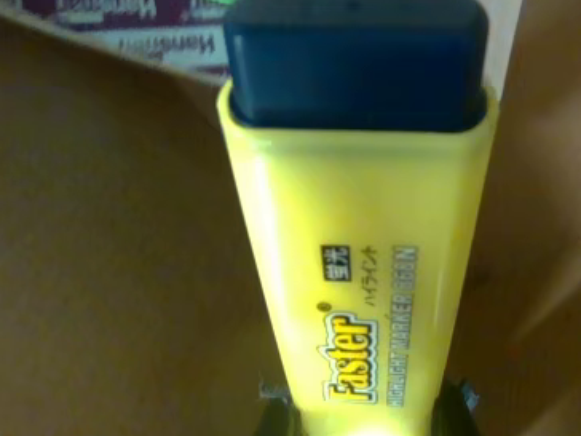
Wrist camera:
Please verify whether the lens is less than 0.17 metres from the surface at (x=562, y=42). yep
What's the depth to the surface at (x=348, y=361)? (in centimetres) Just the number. 7.5
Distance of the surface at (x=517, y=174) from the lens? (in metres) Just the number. 0.143
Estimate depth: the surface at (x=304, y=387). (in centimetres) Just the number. 8.0
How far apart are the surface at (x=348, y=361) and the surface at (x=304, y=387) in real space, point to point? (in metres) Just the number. 0.009
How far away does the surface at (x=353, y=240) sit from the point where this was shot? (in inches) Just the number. 2.4
